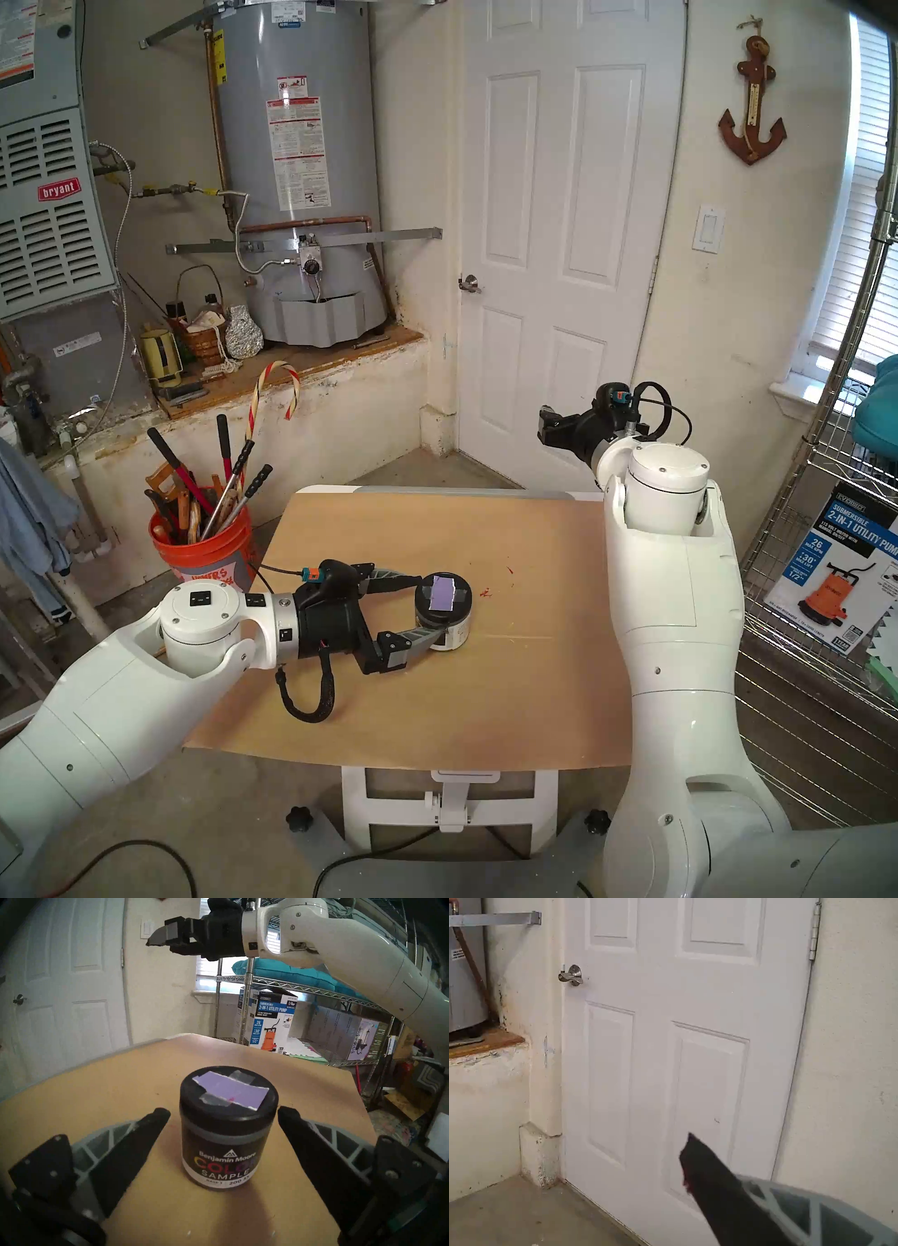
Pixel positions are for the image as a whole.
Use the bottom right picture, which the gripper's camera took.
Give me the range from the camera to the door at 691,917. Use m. 0.972
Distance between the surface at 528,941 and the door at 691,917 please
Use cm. 68.0
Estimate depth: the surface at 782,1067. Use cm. 90.9
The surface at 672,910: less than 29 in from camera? No.
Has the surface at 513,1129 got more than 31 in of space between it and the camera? Yes.
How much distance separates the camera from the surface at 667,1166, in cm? 121.3
